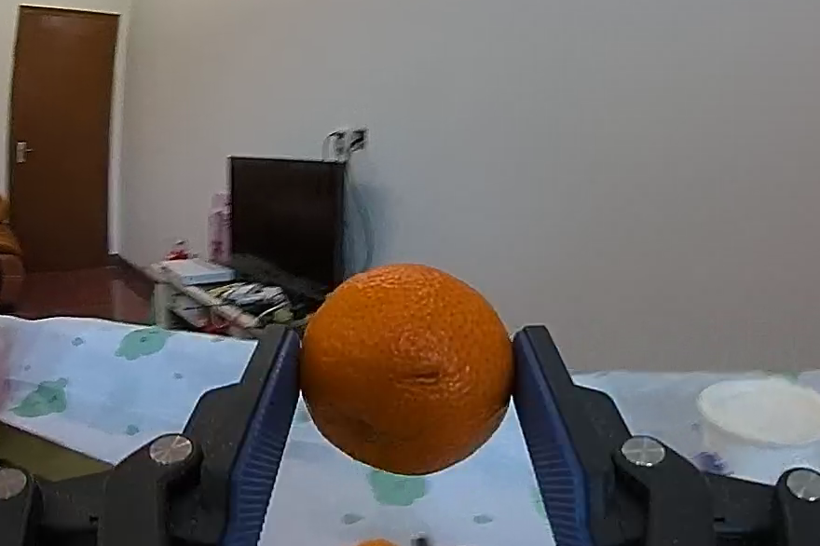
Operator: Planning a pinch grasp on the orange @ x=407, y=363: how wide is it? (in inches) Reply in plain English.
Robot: The span of the orange @ x=407, y=363 from edge to edge is 1.7 inches.
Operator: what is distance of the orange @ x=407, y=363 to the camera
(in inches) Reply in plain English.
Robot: Seen from the camera, the orange @ x=407, y=363 lies at a depth of 4.0 inches.
